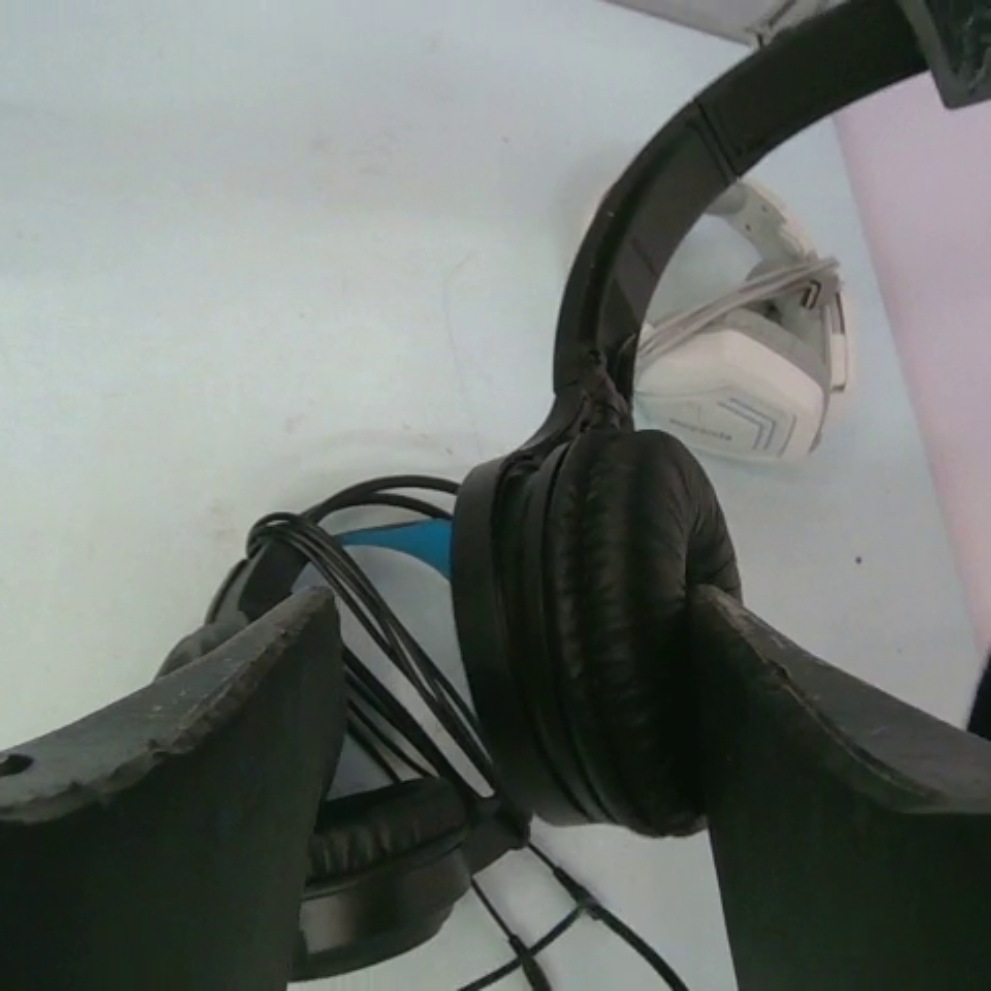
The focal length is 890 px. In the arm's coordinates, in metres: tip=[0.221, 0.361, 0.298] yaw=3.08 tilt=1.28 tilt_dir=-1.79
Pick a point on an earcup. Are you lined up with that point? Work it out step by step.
Earcup: at (641, 546)
Where the gripper would land if lowered straight down: (506, 603)
Offset right in the image ≈ 0.011 m
Offset up in the image ≈ 0.005 m
Image right, in the arm's axes = (cos(yaw), sin(yaw)) = (cos(3.08), sin(3.08)) = (-0.998, 0.062)
Image up, in the arm's axes = (-sin(yaw), cos(yaw)) = (-0.062, -0.998)
Move = offset right × image right + offset up × image up = 0.011 × (-0.998, 0.062) + 0.005 × (-0.062, -0.998) = (-0.011, -0.004) m
New position = tip + move = (0.221, 0.361) + (-0.011, -0.004) = (0.210, 0.357) m
Distance to move = √((-0.011)² + (-0.004)²) = 0.012 m
Lined up (within 0.02 m)? 0.012 < 0.02, so yes
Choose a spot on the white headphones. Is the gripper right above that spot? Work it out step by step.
White headphones: at (744, 360)
Where the gripper would land if lowered straight down: (506, 603)
Offset right in the image ≈ 0.245 m
Offset up in the image ≈ 0.203 m
Image right, in the arm's axes = (cos(yaw), sin(yaw)) = (cos(3.08), sin(3.08)) = (-0.998, 0.062)
Image up, in the arm's axes = (-sin(yaw), cos(yaw)) = (-0.062, -0.998)
Move = offset right × image right + offset up × image up = 0.245 × (-0.998, 0.062) + 0.203 × (-0.062, -0.998) = (-0.257, -0.187) m
New position = tip + move = (0.221, 0.361) + (-0.257, -0.187) = (-0.036, 0.174) m
Distance to move = √((-0.257)² + (-0.187)²) = 0.318 m
Lined up (within 0.02 m)? 0.318 ≥ 0.02, so no
